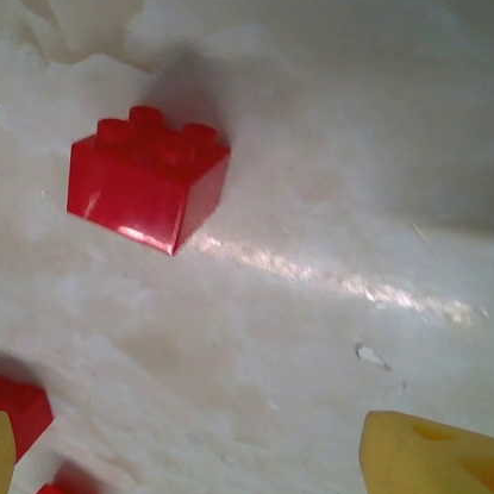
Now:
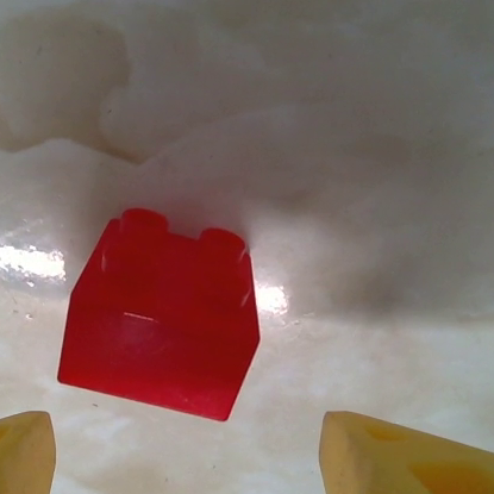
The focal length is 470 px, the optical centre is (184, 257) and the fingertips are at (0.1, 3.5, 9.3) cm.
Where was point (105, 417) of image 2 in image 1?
[132, 288]
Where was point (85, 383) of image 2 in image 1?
[81, 212]
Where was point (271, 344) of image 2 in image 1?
[249, 230]
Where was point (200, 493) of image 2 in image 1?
[203, 368]
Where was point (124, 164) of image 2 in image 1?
[141, 74]
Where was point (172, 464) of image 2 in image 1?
[181, 337]
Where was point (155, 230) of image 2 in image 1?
[154, 122]
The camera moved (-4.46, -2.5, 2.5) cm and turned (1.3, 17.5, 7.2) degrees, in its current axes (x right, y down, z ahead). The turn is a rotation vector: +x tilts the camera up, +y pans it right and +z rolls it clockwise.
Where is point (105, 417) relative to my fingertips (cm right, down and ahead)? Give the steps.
Match in image 1: (132, 288)
Lens distortion: small
With the camera's turn undone = (132, 288) rotated by (-1.3, -17.5, -7.2) degrees = (-18, 318)
Parallax in x = -18 - 105 = -123 px
Pixels from centre = -18 - 184 = -202 px
Depth = (focal length * move right - pixels from centre * move ahead) / parallax = (470 * (-4.46) - (-202) * 2.5) / (-123) = (-2096.2 - (-505)) / (-123) = -1591.2 / (-123) = 12.9 cm
Right of the camera = (x - centre x) * depth / focal length = (105 - 184) * 12.9 / 470 = -2.2 cm
Down from the camera = (y - centre y) * depth / focal length = (417 - 257) * 12.9 / 470 = 4.4 cm
From the fingertips = (right, down, depth) - fingertips = (-2.2, 4.4, 12.9) - (0.1, 3.5, 9.3) = (-2.3, 0.9, 3.6) cm
If I closed now, would that point be between the fingertips? no
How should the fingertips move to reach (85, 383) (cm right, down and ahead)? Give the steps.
Match in image 1: (81, 212)
Lens distortion: small
With the camera's turn undone = (81, 212) rotated by (-1.3, -17.5, -7.2) degrees = (-90, 242)
Parallax in x = -90 - 85 = -175 px
Pixels from centre = -90 - 184 = -274 px
Depth = (focal length * move right - pixels from centre * move ahead) / parallax = (470 * (-4.46) - (-274) * 2.5) / (-175) = (-2096.2 - (-685)) / (-175) = -1411.2 / (-175) = 8.1 cm
Right of the camera = (x - centre x) * depth / focal length = (85 - 184) * 8.1 / 470 = -1.7 cm
Down from the camera = (y - centre y) * depth / focal length = (383 - 257) * 8.1 / 470 = 2.2 cm
From the fingertips = (right, down, depth) - fingertips = (-1.7, 2.2, 8.1) - (0.1, 3.5, 9.3) = (-1.8, -1.3, -1.2) cm
If I closed now, would that point be between the fingertips? maybe
